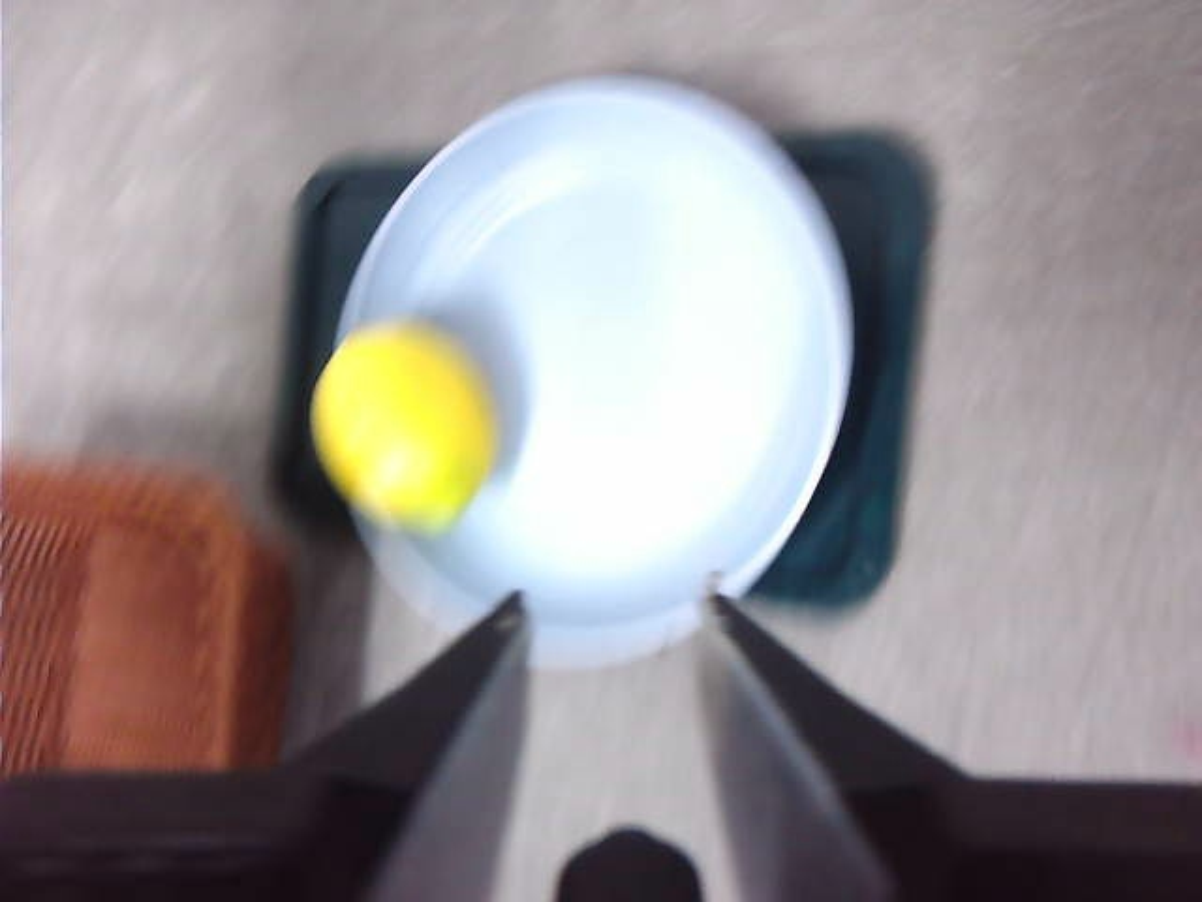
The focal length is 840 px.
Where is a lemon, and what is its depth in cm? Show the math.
Pixel: (404, 423)
Edges: (331, 361), (479, 488)
Size in pixels = sqrt((479 - 331)^2 + (488 - 361)^2) = 195 px
Physical size: about 6.8 cm
Distance from the camera = focal length * physical size / size in pixels = 840 * 6.8 / 195 = 29.3 cm
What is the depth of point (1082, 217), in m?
0.253
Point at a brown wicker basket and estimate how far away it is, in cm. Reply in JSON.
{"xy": [111, 622], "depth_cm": 40.6}
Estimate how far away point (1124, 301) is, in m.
0.249
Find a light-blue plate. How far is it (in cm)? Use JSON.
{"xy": [660, 378], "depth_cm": 29.7}
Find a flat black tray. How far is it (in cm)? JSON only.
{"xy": [872, 431], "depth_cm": 27.1}
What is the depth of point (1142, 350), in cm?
24.6
